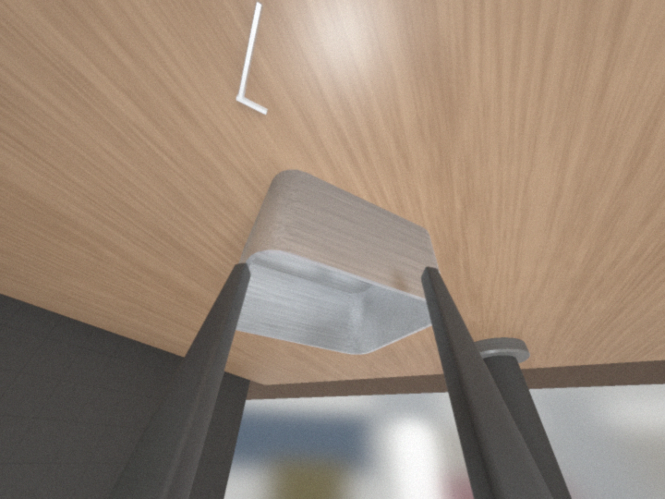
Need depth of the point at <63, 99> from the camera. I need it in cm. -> 13.9 cm.
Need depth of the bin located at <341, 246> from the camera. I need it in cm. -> 14.5 cm.
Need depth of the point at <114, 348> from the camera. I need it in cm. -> 47.9 cm.
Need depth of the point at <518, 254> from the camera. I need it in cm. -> 22.7 cm.
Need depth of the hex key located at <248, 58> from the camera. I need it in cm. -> 11.9 cm.
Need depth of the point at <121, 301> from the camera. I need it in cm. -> 33.4 cm.
